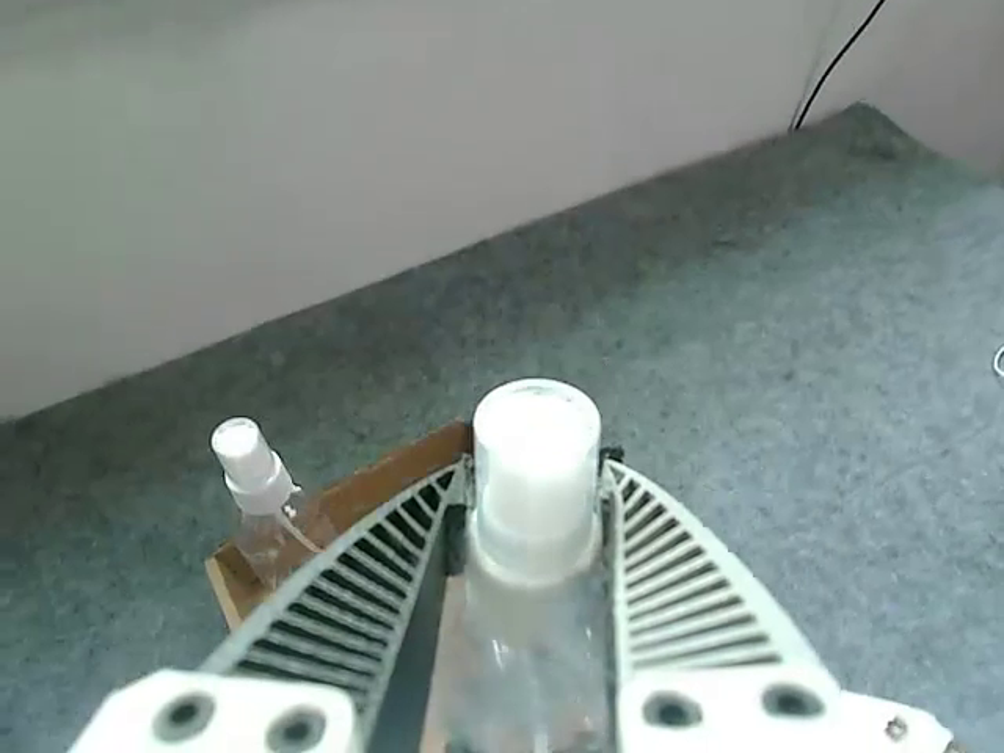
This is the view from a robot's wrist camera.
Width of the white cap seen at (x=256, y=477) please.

~0.9 in

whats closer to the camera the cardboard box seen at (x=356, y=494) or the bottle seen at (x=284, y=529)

The bottle

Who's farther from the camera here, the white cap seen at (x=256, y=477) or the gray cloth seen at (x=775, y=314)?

The gray cloth

